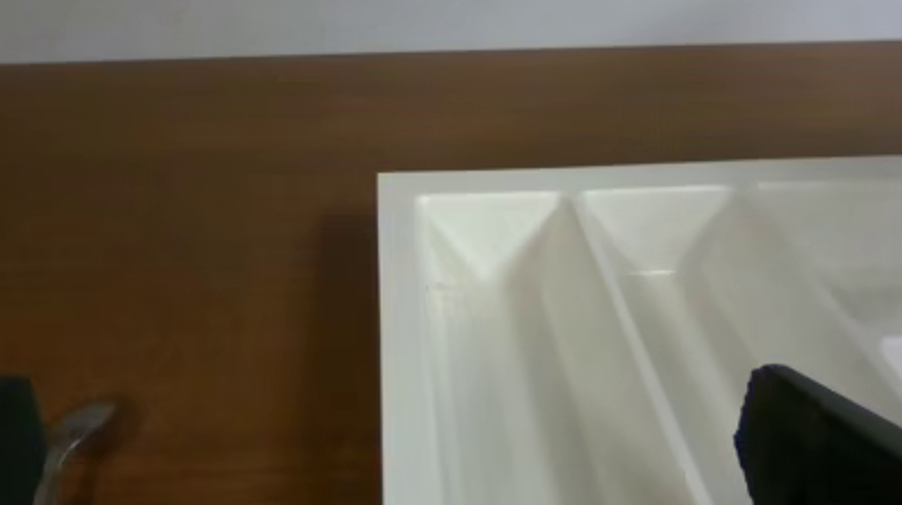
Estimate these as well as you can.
- jaw tips to the spoon @ (87, 417) forward along the gripper's pointing direction: 0.147m
- wrist-cam gripper alignment to the spoon @ (87, 417): 0.124m left; 0.156m down
